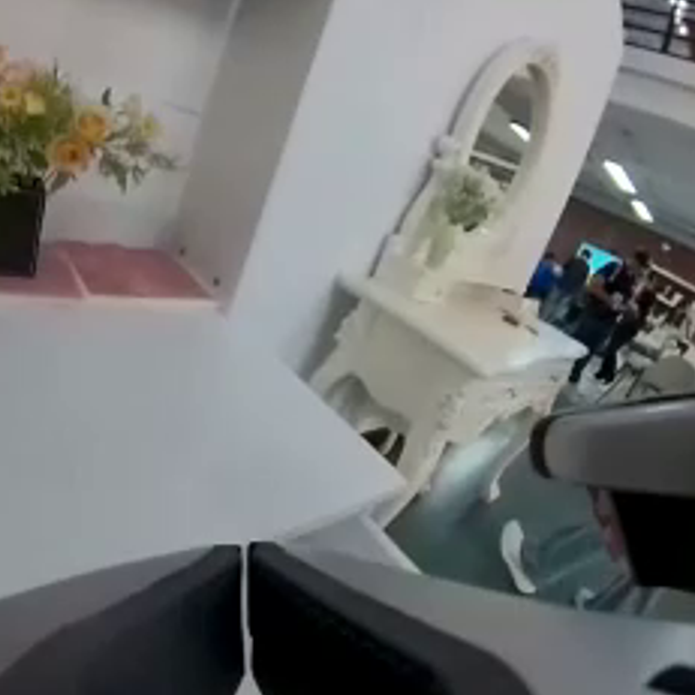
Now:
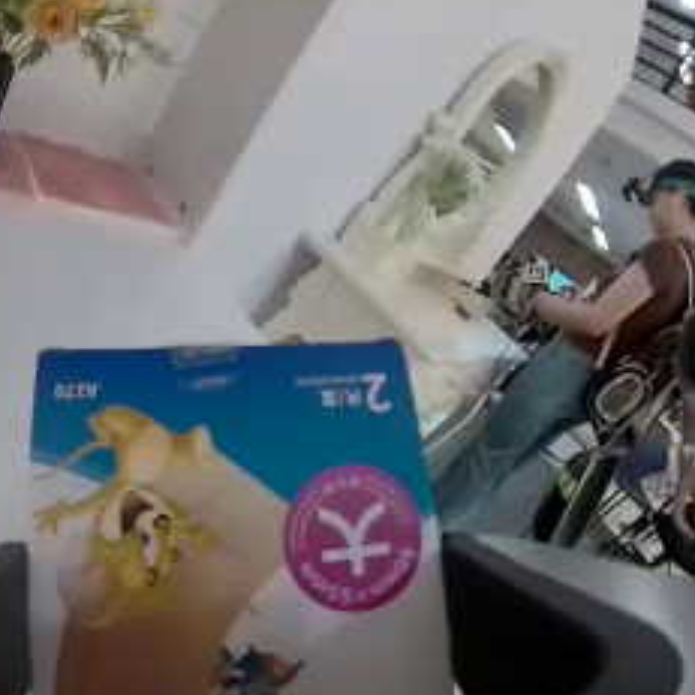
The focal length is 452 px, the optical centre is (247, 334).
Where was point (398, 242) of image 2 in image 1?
[430, 266]
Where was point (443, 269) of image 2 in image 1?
[482, 282]
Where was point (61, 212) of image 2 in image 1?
[109, 307]
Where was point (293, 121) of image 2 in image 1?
[304, 178]
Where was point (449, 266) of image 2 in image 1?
[488, 277]
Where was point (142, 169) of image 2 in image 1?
[175, 252]
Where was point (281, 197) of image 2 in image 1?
[306, 251]
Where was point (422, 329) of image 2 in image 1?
[471, 346]
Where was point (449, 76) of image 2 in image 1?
[443, 100]
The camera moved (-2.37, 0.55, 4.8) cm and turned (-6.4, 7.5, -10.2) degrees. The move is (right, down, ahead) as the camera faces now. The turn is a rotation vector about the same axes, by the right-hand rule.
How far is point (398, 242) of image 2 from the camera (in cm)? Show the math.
Match in image 1: (430, 266)
Lens distortion: too large to triangulate
Estimated depth ≈ 115.1 cm
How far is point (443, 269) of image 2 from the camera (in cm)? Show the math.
Match in image 1: (482, 282)
Lens distortion: too large to triangulate
Estimated depth ≈ 142.8 cm
